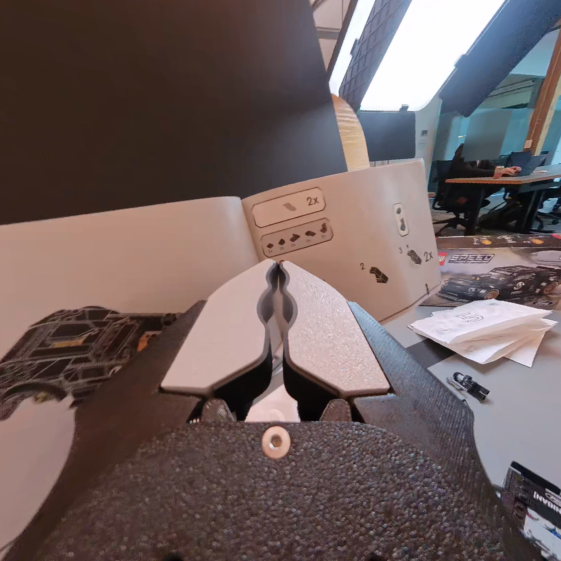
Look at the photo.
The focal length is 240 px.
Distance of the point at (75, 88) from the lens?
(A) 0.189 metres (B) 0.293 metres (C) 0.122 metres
C

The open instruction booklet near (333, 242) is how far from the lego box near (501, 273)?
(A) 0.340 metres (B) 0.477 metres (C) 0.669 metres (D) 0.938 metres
B

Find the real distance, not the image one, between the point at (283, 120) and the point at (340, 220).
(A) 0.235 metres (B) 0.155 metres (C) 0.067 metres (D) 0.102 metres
D

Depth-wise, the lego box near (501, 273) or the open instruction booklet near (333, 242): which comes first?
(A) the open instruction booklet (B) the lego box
A

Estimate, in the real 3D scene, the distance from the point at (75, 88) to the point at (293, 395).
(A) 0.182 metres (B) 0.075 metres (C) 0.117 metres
A

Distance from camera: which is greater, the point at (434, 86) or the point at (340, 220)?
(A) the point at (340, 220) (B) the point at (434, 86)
B

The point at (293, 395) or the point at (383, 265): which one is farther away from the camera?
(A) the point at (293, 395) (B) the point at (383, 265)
B

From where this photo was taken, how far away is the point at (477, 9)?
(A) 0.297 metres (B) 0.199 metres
A

